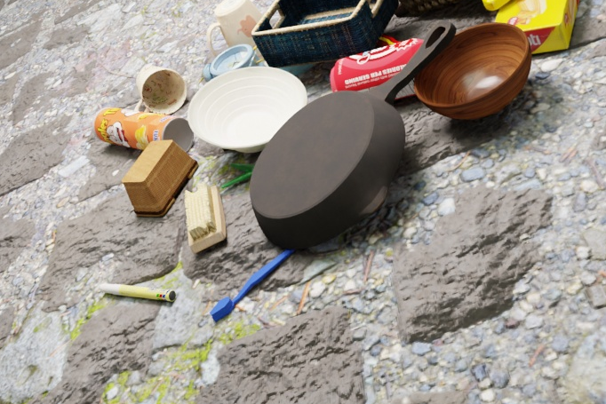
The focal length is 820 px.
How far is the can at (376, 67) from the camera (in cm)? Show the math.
Edges: (330, 87), (412, 87)
Physical size parallel to the image plane ≈ 11.3 cm
Apparent size = 412 - 330 = 82 px
Depth = focal length · physical size / apparent size = 820 · 11.3 / 82 = 113.0 cm
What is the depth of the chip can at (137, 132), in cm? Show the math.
Edges: (93, 123), (194, 138)
Physical size parallel to the image plane ≈ 16.9 cm
Apparent size = √((194 - 93)² + (138 - 123)²) = 102 px
Depth = focal length · physical size / apparent size = 820 · 16.9 / 102 = 135.9 cm
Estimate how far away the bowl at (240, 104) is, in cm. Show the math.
Edges: (188, 105), (306, 104)
Physical size parallel to the image plane ≈ 17.2 cm
Apparent size = √((306 - 188)² + (105 - 104)²) = 118 px
Depth = focal length · physical size / apparent size = 820 · 17.2 / 118 = 119.5 cm
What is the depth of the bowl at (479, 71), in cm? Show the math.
Edges: (415, 77), (528, 77)
Physical size parallel to the image plane ≈ 14.0 cm
Apparent size = 528 - 415 = 113 px
Depth = focal length · physical size / apparent size = 820 · 14.0 / 113 = 101.6 cm
